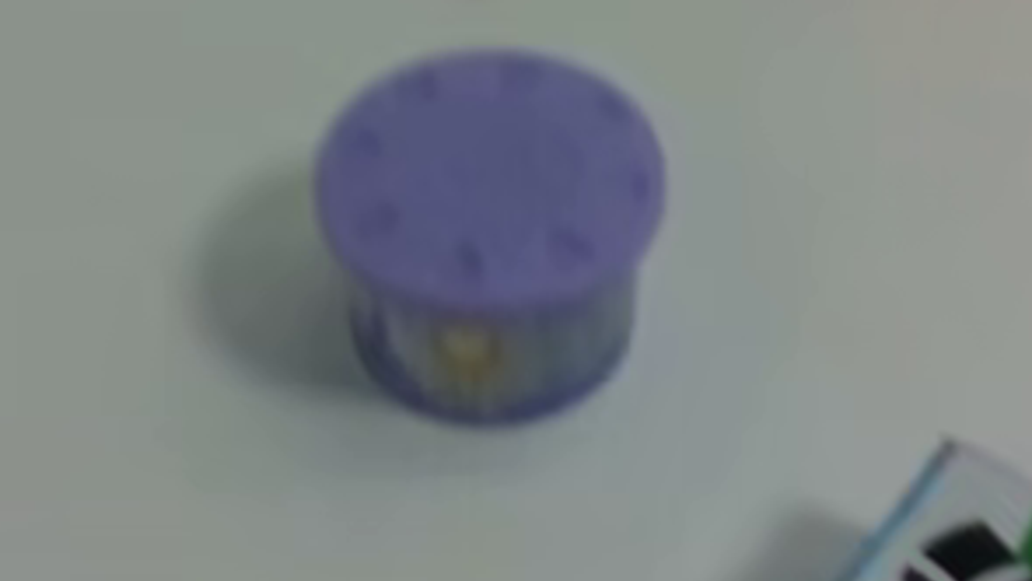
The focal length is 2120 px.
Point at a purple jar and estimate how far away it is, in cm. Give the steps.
Position in the image: (491, 232)
Endpoints: (488, 50), (488, 421)
Size in pixels = 421 - 50 = 371 px
Real size ≈ 8.5 cm
Distance from the camera = focal length × real size / size in pixels = 2120 × 8.5 / 371 = 48.6 cm
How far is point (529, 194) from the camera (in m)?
0.464
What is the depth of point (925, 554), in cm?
41.2
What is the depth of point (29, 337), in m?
0.523
